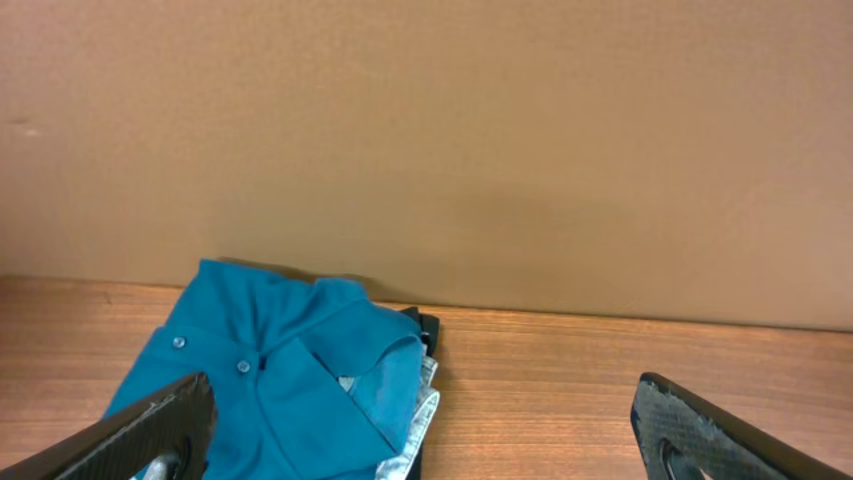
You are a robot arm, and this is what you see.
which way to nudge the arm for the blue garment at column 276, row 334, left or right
Left

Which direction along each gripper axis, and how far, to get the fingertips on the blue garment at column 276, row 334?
6.0 inches to the left / 8.0 inches down / 10.9 inches forward

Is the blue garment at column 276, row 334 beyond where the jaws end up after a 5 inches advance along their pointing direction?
Yes

